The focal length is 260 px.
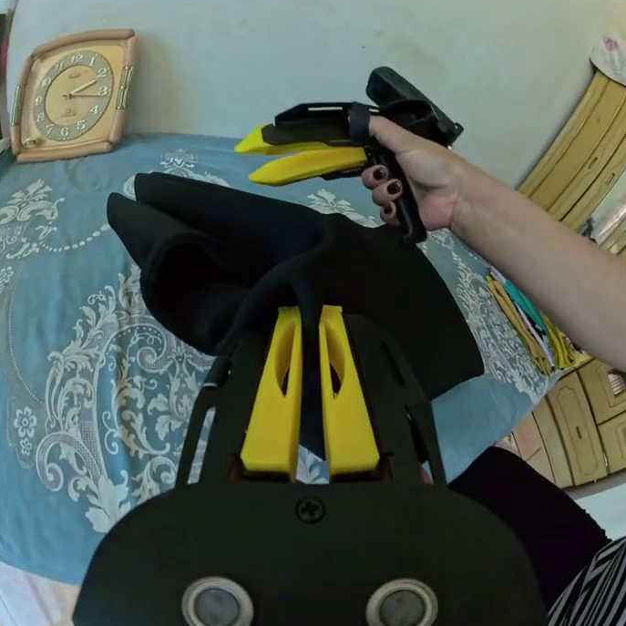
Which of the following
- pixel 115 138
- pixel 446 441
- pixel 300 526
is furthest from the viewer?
pixel 115 138

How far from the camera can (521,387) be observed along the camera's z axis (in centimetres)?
53.2

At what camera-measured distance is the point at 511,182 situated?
51.58 inches

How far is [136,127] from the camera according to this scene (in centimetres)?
61.0

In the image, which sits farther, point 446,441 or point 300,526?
point 446,441

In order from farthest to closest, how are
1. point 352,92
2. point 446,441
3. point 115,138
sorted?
point 352,92
point 115,138
point 446,441

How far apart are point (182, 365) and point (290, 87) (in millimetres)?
931

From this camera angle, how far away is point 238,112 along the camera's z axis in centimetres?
70.8

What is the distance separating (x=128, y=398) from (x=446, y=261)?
87.8 centimetres

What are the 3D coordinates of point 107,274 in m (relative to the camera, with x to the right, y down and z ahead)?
(-0.351, -0.066, 0.350)

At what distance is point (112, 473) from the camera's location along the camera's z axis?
0.208m

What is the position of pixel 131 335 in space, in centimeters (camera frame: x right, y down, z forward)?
(-26.5, 3.3, 31.8)

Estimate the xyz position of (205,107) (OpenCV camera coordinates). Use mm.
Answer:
(-364, -698, 657)

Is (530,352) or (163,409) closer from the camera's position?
(163,409)

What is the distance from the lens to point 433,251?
0.758 m

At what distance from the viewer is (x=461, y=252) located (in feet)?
2.768

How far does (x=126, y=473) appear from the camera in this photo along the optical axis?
0.708 feet

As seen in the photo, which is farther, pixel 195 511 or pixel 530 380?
pixel 530 380

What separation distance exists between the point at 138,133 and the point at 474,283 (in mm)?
1242

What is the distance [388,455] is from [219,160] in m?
0.822

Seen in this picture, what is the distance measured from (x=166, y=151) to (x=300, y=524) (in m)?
0.884

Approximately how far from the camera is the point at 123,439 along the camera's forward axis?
9.34 inches

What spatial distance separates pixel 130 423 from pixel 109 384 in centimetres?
6.0
